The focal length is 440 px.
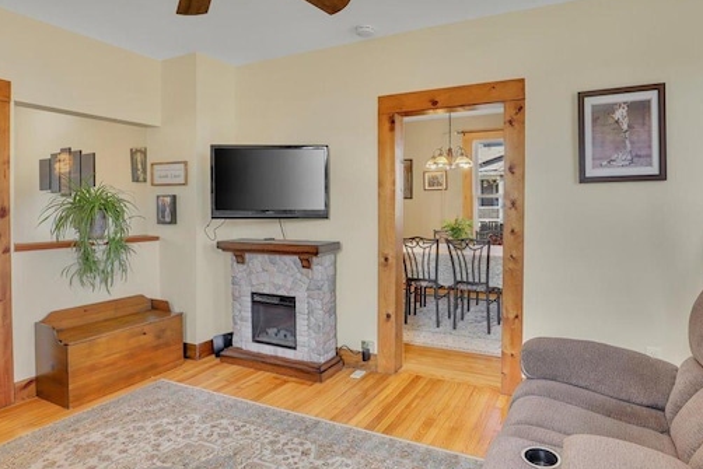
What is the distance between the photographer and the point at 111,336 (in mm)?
3295

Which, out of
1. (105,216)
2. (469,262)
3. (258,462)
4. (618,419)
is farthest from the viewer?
(469,262)

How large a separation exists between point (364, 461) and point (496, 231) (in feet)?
14.6

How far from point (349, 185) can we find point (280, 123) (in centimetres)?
88

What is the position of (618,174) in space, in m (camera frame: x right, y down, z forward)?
(1.64, -0.37, 2.55)

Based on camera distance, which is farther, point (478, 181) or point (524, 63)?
point (478, 181)

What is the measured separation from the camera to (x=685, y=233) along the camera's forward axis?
7.86 ft

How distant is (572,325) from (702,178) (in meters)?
1.15

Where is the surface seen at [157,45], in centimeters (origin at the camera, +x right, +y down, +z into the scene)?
(-154, -152, 361)

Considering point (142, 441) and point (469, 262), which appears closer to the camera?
point (142, 441)

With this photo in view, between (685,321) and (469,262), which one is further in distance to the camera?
(469,262)

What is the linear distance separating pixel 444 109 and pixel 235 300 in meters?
2.37

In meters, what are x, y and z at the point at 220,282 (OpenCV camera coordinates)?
(-1.16, 0.42, 4.06)

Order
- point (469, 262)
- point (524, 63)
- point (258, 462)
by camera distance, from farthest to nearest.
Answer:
1. point (469, 262)
2. point (524, 63)
3. point (258, 462)

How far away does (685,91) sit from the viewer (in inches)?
93.0

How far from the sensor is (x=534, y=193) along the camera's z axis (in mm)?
2815

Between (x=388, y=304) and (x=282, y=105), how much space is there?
6.39ft

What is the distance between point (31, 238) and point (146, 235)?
1.76 m

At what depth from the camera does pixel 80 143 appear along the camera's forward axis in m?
4.79

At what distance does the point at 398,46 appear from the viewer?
327 centimetres

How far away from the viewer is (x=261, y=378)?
3476mm

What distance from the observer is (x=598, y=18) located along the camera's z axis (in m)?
2.58

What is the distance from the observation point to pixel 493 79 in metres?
2.92
